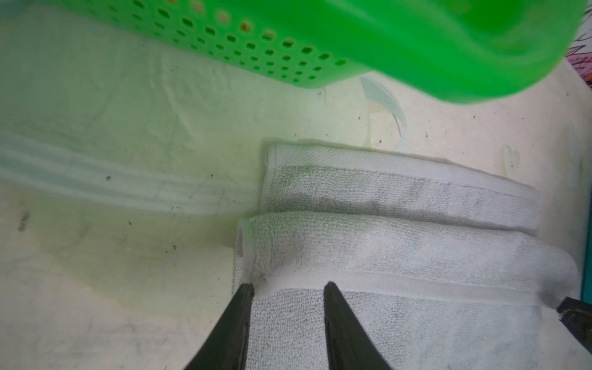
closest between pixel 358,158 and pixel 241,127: pixel 241,127
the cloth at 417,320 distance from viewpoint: 15.8 centimeters
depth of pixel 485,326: 18.6 centimeters
